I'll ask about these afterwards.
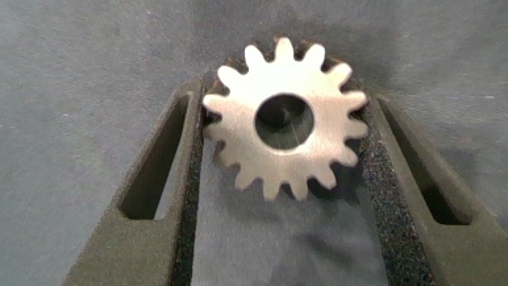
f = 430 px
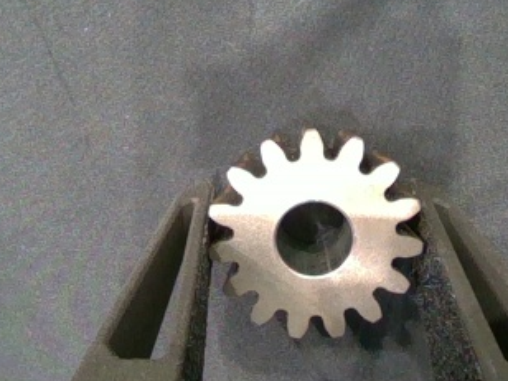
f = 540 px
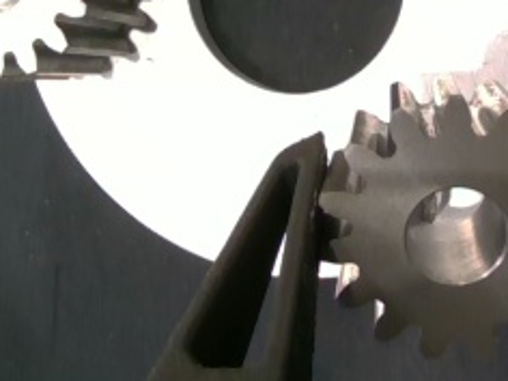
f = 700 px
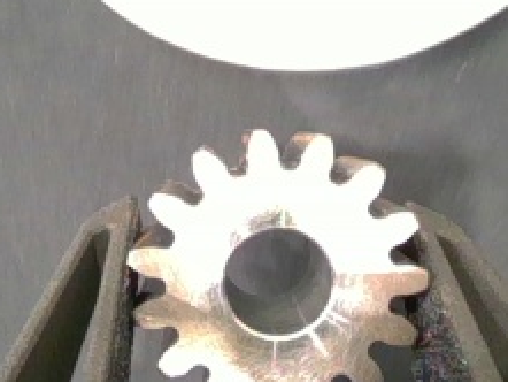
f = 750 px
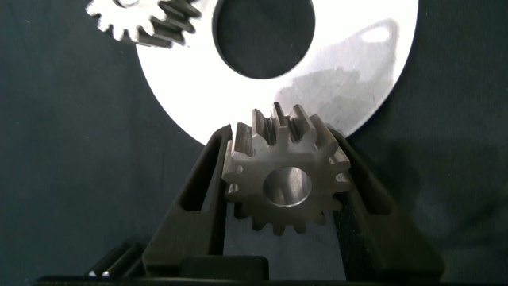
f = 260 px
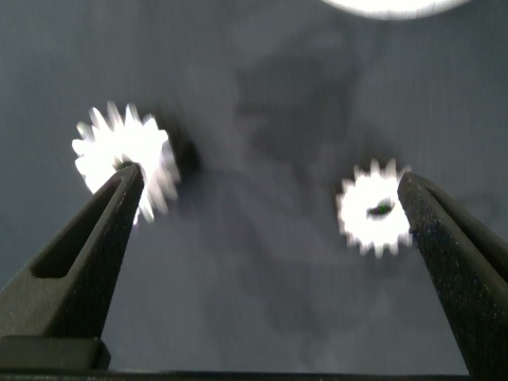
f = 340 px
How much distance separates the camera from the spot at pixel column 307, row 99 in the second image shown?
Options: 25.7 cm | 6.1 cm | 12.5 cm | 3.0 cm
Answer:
12.5 cm
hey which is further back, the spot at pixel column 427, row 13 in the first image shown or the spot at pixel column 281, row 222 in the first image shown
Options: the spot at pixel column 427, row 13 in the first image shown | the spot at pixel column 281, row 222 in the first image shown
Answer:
the spot at pixel column 281, row 222 in the first image shown
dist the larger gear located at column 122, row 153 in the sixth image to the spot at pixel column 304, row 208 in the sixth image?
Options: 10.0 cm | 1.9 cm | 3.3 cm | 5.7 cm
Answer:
10.0 cm
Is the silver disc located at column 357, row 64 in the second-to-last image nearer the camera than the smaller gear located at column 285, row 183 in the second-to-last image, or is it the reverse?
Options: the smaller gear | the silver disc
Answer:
the smaller gear
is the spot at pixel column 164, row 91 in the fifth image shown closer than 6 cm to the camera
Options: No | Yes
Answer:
No
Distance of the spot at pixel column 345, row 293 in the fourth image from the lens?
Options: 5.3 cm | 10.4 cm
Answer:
10.4 cm
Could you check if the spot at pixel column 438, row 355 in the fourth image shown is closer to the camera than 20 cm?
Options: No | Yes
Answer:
Yes
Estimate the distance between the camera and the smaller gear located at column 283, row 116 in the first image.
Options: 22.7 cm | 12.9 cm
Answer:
12.9 cm
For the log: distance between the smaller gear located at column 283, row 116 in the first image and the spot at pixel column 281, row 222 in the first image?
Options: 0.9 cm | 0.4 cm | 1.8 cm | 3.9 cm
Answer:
3.9 cm
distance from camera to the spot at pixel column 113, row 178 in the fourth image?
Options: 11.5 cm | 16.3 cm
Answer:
16.3 cm
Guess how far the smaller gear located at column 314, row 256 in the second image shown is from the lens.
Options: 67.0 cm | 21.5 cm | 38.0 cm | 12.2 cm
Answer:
12.2 cm
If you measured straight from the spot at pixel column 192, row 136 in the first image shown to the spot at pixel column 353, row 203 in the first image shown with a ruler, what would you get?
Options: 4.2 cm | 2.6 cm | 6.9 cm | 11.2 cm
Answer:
6.9 cm
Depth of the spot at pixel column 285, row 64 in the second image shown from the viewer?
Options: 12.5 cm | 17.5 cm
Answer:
12.5 cm
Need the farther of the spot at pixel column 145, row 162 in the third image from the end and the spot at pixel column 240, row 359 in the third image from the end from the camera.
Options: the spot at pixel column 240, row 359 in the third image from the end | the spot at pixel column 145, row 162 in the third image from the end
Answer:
the spot at pixel column 145, row 162 in the third image from the end
